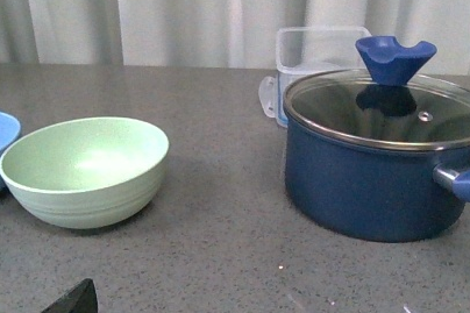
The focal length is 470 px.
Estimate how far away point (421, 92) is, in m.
0.397
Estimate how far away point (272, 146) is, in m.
0.526
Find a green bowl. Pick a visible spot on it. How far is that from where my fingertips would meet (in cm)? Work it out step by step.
Where the fingertips would meet: pixel (277, 292), depth: about 10.0 cm
Green bowl: pixel (84, 173), depth: about 44.3 cm
Ahead = object depth - fingertip depth = 44.3 - 10.0 = 34.3 cm
Right of the fingertips: about -15.8 cm
Down from the fingertips: about -3.6 cm
Straight-line distance = sqrt(ahead^2 + right^2 + down^2) = sqrt(34.3^2 + (-15.8)^2 + (-3.6)^2) = 37.9 cm
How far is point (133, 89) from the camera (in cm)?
69.6
